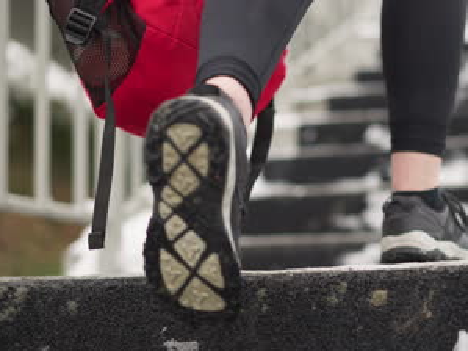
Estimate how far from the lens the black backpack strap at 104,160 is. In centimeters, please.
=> 162.7 centimeters.
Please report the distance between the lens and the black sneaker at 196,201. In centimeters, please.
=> 143.2 centimeters.
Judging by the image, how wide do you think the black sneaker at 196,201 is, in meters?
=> 0.096 meters.
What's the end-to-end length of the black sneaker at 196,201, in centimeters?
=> 24.0 centimeters.
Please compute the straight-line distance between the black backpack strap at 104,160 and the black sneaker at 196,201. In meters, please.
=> 0.240 meters.
